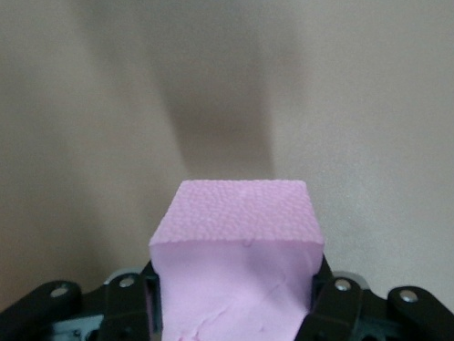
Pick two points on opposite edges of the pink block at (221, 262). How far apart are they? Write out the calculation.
Real size ≈ 5.7 cm
Endpoints: (153, 262), (320, 262)
Apparent size = 320 - 153 = 167 px
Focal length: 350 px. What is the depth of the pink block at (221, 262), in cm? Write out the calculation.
Depth = focal length × real size / apparent size = 350 × 5.7 / 167 = 11.9 cm
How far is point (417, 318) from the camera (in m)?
0.097
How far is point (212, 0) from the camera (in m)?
0.235
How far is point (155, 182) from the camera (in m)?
0.264
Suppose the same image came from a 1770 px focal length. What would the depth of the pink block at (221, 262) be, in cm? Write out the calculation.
Depth = focal length × real size / apparent size = 1770 × 5.7 / 167 = 60.4 cm
